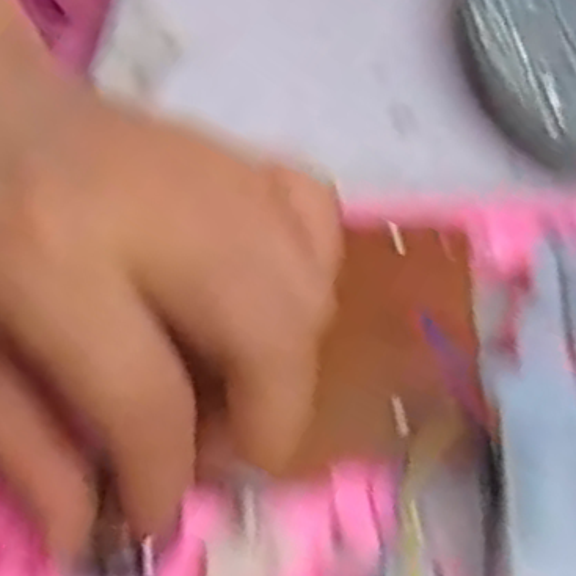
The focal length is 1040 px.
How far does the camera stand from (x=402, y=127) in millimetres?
359

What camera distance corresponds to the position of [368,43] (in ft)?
1.200

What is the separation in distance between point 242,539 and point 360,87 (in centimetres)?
17.1

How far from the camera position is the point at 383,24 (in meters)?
0.365

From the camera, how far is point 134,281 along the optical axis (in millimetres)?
222

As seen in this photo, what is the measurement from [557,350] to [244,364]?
0.280ft

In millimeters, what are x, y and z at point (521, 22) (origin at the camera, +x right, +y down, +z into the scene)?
(82, -94, 355)

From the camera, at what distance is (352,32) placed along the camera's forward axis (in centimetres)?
36.8

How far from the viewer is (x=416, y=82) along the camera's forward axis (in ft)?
1.178

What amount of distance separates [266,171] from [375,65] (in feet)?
0.407

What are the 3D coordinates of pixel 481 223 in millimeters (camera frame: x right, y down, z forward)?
(54, -18, 287)

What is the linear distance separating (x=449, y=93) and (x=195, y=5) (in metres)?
0.098

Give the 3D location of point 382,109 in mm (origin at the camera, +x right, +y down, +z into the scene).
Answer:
(33, -63, 362)

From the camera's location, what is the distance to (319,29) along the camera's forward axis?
371 millimetres

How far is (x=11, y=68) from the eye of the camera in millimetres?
265

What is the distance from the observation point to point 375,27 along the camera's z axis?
36.6 cm
